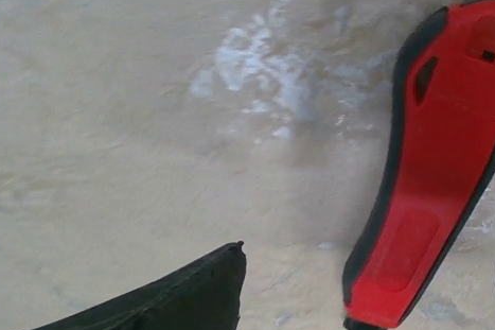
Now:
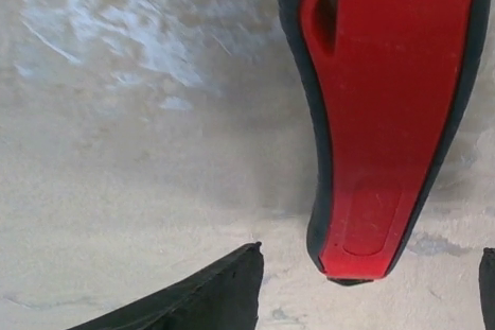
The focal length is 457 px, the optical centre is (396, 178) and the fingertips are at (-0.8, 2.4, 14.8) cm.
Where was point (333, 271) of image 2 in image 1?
[357, 305]
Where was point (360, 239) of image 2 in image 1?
[392, 271]
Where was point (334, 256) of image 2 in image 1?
[364, 286]
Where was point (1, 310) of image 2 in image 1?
[39, 302]
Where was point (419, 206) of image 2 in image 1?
[447, 246]
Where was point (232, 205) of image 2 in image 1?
[291, 231]
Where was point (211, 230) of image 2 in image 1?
[262, 253]
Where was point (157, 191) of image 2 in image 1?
[236, 205]
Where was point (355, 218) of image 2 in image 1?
[393, 249]
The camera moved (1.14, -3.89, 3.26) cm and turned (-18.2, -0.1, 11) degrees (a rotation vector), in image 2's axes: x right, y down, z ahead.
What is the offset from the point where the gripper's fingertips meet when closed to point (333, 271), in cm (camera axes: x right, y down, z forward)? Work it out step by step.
Same point in image 1: (357, 305)
Lens distortion: small
Without the rotation = (357, 305) rotated by (18.2, 0.1, -11) degrees = (370, 162)
Parallax in y = 162 - 271 = -109 px
Pixels from centre = 162 - 178 = -16 px
Depth = (focal length × move down - pixels from centre × move ahead) / parallax = (457 × (-3.89) - (-16) × 3.26) / (-109) = (-1777.73 - (-52.16)) / (-109) = -1725.57 / (-109) = 15.8 cm
Right of the camera = (x - centre x) × depth / focal length = (333 - 396) × 15.8 / 457 = -2.2 cm
Down from the camera = (y - centre y) × depth / focal length = (271 - 178) × 15.8 / 457 = 3.2 cm
From the fingertips = (right, down, depth) - fingertips = (-2.2, 3.2, 15.8) - (-0.8, 2.4, 14.8) = (-1.4, 0.8, 1.0) cm
Between the fingers? maybe
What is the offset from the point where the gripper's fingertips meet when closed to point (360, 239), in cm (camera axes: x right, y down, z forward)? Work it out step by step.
Same point in image 1: (392, 271)
Lens distortion: small
Without the rotation = (392, 271) rotated by (18.2, 0.1, -11) degrees = (397, 124)
Parallax in y = 124 - 239 = -115 px
Pixels from centre = 124 - 178 = -54 px
Depth = (focal length × move down - pixels from centre × move ahead) / parallax = (457 × (-3.89) - (-54) × 3.26) / (-115) = (-1777.73 - (-176.04)) / (-115) = -1601.69 / (-115) = 13.9 cm
Right of the camera = (x - centre x) × depth / focal length = (360 - 396) × 13.9 / 457 = -1.1 cm
Down from the camera = (y - centre y) × depth / focal length = (239 - 178) × 13.9 / 457 = 1.9 cm
From the fingertips = (right, down, depth) - fingertips = (-1.1, 1.9, 13.9) - (-0.8, 2.4, 14.8) = (-0.3, -0.5, -0.9) cm
Between the fingers? maybe
